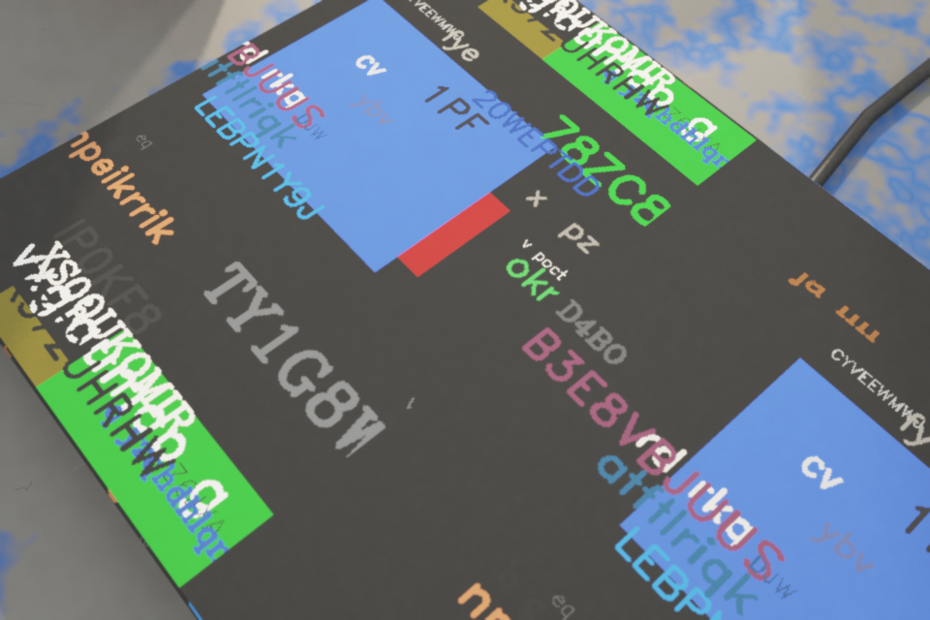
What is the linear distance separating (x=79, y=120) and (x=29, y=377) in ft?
0.323

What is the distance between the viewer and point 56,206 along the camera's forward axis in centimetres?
21.1

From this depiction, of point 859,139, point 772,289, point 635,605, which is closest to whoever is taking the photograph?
point 635,605

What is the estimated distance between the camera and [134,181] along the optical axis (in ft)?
0.704

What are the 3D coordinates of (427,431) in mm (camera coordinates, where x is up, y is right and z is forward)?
(-24, -7, 185)

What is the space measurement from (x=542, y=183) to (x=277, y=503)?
0.095m

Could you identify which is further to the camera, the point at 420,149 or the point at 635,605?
the point at 420,149

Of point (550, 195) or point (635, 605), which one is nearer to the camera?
point (635, 605)

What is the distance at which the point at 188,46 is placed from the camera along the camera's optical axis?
0.274 meters

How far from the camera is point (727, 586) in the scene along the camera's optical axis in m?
0.171

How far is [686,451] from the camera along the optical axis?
185 mm

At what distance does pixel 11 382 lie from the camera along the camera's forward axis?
0.218 m

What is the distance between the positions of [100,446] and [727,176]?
0.495 ft

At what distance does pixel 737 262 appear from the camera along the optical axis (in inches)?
8.18

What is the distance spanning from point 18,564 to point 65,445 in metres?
0.027

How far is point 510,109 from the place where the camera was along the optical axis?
0.750 ft

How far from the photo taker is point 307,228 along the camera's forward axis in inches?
8.24

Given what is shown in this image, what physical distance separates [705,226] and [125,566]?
14.8cm

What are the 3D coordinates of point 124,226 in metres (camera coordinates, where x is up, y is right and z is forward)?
(0.019, -0.077, 0.208)

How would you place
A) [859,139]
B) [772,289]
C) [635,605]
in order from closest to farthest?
1. [635,605]
2. [772,289]
3. [859,139]

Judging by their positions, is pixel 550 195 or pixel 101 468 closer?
pixel 101 468

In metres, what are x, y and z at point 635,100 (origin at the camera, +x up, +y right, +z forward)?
(0.052, 0.043, 0.231)

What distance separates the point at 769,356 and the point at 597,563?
0.195 ft
